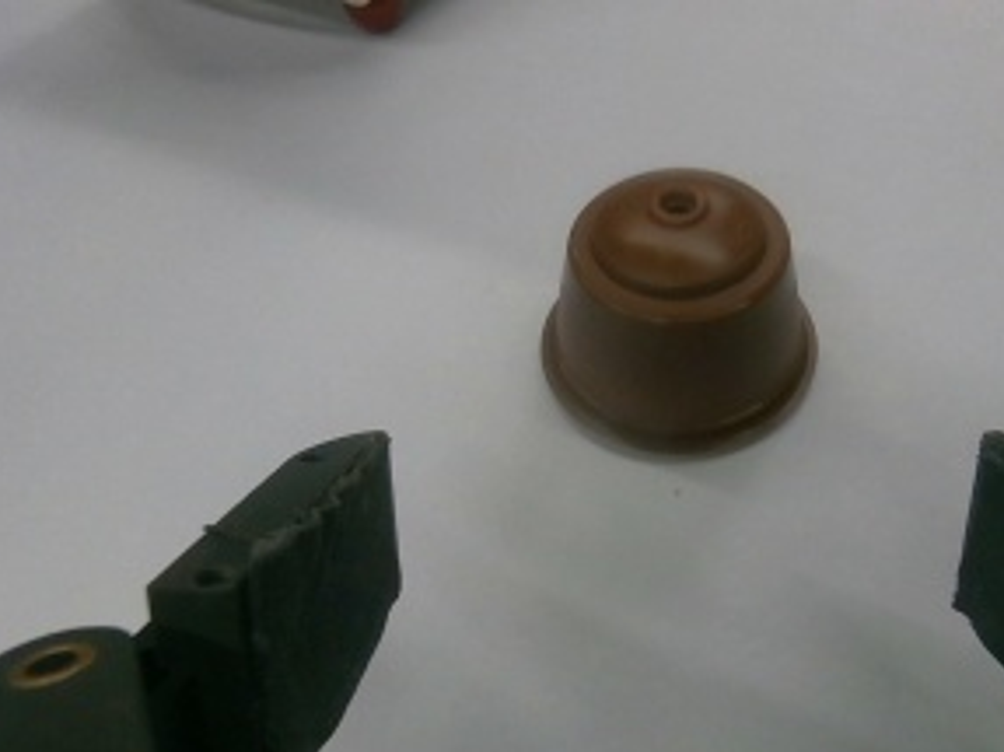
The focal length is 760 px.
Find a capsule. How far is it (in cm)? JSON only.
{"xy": [676, 309], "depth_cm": 11.9}
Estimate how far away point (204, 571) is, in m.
0.065
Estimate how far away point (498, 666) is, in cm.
12.1
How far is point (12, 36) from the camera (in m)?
0.246
